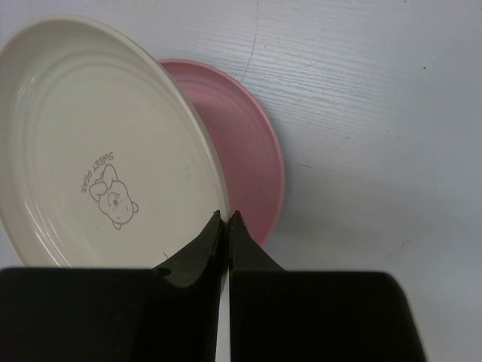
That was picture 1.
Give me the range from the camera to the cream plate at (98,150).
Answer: ~0.180m
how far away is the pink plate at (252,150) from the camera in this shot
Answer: ~0.268m
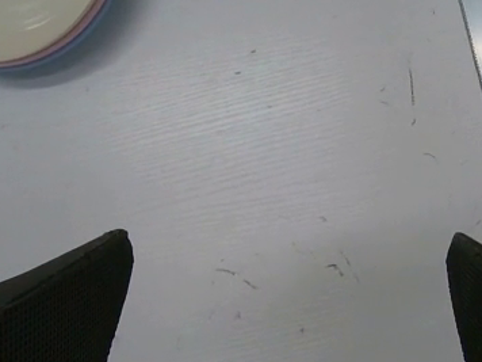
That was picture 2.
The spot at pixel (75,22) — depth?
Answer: ~0.432m
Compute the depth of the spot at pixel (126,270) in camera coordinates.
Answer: ~0.153m
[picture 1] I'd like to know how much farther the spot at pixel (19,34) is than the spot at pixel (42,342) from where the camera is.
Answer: ~0.126m
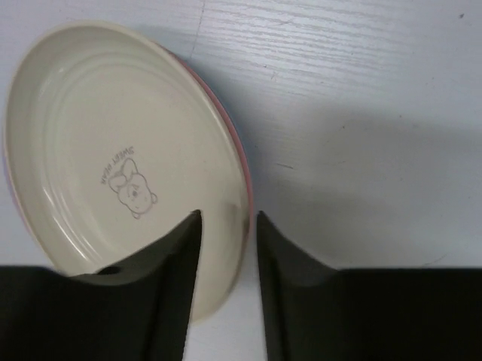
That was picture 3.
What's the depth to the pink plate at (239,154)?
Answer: ~0.170m
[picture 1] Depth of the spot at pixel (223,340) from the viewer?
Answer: ~0.065m
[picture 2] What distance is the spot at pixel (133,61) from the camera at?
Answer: ~0.460m
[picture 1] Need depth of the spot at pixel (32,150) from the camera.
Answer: ~0.199m
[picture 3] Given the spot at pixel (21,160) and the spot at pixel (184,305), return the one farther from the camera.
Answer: the spot at pixel (21,160)
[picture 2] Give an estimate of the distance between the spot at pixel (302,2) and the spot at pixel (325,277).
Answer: ~0.227m
